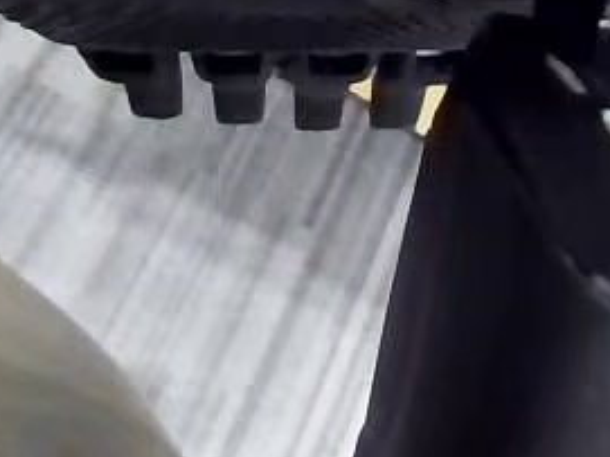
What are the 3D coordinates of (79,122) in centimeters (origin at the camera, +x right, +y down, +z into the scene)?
(-19.5, -9.2, 56.8)

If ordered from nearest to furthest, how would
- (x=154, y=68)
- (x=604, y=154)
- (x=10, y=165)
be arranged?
(x=604, y=154) → (x=154, y=68) → (x=10, y=165)

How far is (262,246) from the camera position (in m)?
0.637

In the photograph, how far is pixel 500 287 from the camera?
0.057m

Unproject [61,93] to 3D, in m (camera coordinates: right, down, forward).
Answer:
(-0.209, -0.116, 0.561)

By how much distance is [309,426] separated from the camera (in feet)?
2.171

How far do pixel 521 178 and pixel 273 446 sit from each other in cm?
63.1

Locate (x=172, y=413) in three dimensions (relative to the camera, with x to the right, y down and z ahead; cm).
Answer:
(-11.9, 16.3, 61.1)

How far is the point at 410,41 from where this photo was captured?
7.5 centimetres

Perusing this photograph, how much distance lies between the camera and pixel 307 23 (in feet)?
0.226

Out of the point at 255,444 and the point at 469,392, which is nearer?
the point at 469,392

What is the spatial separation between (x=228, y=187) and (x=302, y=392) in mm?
210

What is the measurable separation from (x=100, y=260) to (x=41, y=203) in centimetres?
6.9

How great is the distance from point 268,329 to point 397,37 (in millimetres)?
584

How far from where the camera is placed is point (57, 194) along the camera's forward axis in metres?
0.565

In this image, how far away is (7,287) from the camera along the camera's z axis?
5.36 inches

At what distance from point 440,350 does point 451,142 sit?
0.020m

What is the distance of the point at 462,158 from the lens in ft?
0.201

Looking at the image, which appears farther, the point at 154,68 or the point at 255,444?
the point at 255,444

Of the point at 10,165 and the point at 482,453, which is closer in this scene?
the point at 482,453

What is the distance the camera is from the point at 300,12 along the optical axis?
2.54 inches

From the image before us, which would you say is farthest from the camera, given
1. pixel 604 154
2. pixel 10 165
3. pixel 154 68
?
pixel 10 165

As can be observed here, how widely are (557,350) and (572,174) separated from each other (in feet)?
0.045
